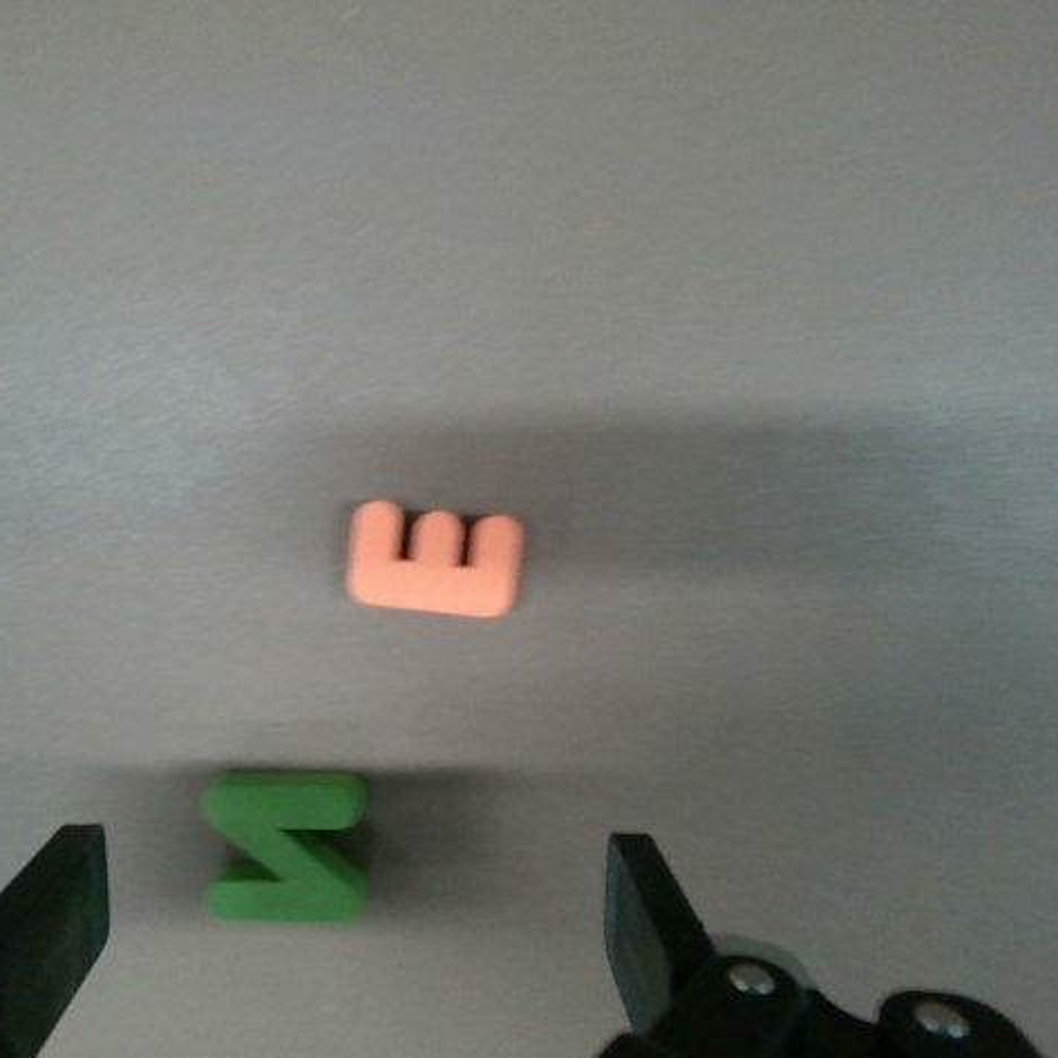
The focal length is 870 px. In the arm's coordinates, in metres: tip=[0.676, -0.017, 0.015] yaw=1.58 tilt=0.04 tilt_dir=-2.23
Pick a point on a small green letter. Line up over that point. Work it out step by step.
Small green letter: pixel (298, 877)
Spot straight below the gripper: (365, 837)
Offset right in the image ~ -0.013 m
Offset up in the image ~ -0.006 m
Image right, in the arm's axes = (cos(yaw), sin(yaw)) = (cos(1.58), sin(1.58)) = (-0.009, 1.000)
Image up, in the arm's axes = (-sin(yaw), cos(yaw)) = (-1.000, -0.009)
Move = offset right * image right + offset up * image up = -0.013 * (-0.009, 1.000) + (-0.006) * (-1.000, -0.009) = (0.006, -0.013) m
Goal = tip + move = (0.676, -0.017) + (0.006, -0.013) = (0.682, -0.030) m
Distance to move = sqrt(0.006**2 + (-0.013)**2) = 0.014 m
Lined up already (within 0.02 m)? 0.014 < 0.02, so yes
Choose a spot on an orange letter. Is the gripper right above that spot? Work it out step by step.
Orange letter: pixel (432, 580)
Spot straight below the gripper: (365, 837)
Offset right in the image ~ 0.016 m
Offset up in the image ~ 0.055 m
Image right, in the arm's axes = (cos(yaw), sin(yaw)) = (cos(1.58), sin(1.58)) = (-0.009, 1.000)
Image up, in the arm's axes = (-sin(yaw), cos(yaw)) = (-1.000, -0.009)
Move = offset right * image right + offset up * image up = 0.016 * (-0.009, 1.000) + 0.055 * (-1.000, -0.009) = (-0.055, 0.016) m
Goal = tip + move = (0.676, -0.017) + (-0.055, 0.016) = (0.621, -0.001) m
Distance to move = sqrt((-0.055)**2 + 0.016**2) = 0.057 m
Lined up (within 0.02 m)? 0.057 >= 0.02, so no
